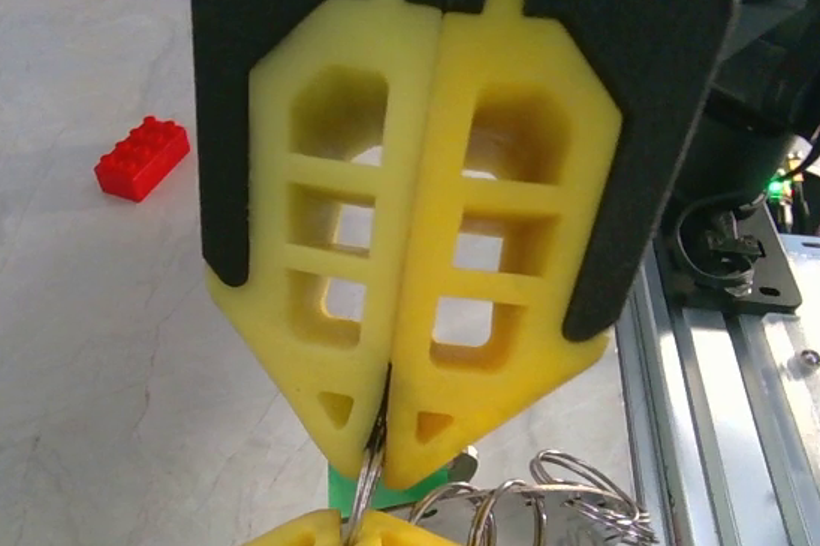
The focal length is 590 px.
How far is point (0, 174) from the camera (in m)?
0.408
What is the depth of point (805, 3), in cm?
26.0
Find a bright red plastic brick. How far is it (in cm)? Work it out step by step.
Pixel: (139, 160)
Edges: (108, 192), (175, 124)
Apparent size = sqrt((175 - 108)^2 + (192 - 124)^2) = 95 px
Physical size: about 6.6 cm
Depth = focal length * physical size / apparent size = 590 * 6.6 / 95 = 41.0 cm
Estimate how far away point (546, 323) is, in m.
0.069
